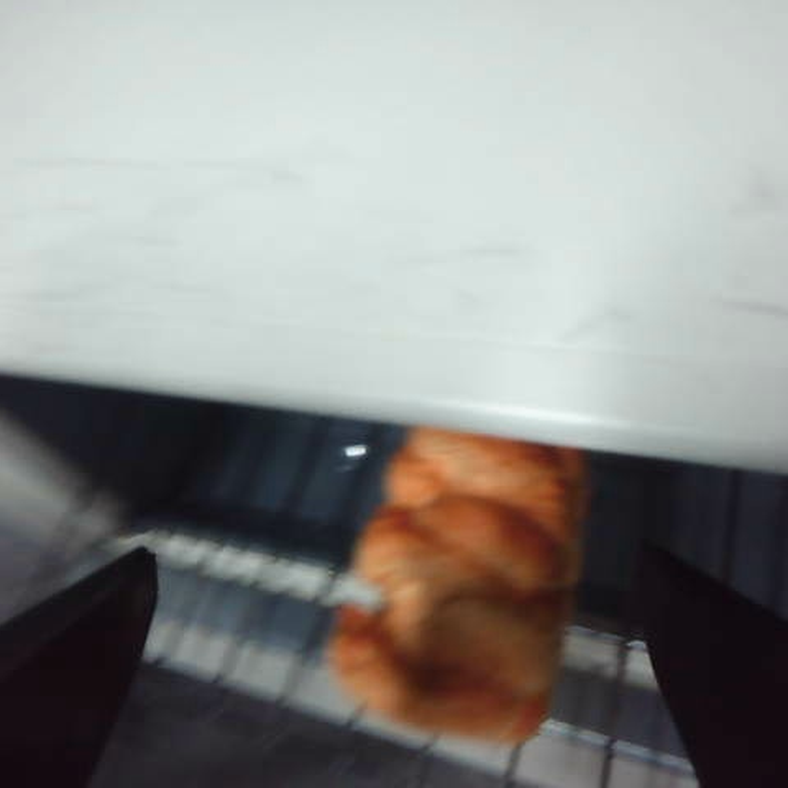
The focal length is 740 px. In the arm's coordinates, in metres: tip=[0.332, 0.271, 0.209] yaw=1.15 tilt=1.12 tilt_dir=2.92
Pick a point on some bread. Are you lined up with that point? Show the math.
Bread: pixel (465, 577)
Going straight down, the gripper lands at: (497, 691)
Gap right in the picture ≈ -0.002 m
Gap up in the picture ≈ 0.022 m
Picture right, in the arm's axes = (cos(yaw), sin(yaw)) = (cos(1.15), sin(1.15)) = (0.408, 0.913)
Picture up, in the arm's axes = (-sin(yaw), cos(yaw)) = (-0.913, 0.408)
Move = gap right × picture right + gap up × picture up = -0.002 × (0.408, 0.913) + 0.022 × (-0.913, 0.408) = (-0.021, 0.007) m
Target = tip + move = (0.332, 0.271) + (-0.021, 0.007) = (0.311, 0.278) m
Length of the move = √((-0.021)² + 0.007²) = 0.022 m
Lined up (within 0.02 m)? 0.022 ≥ 0.02, so no
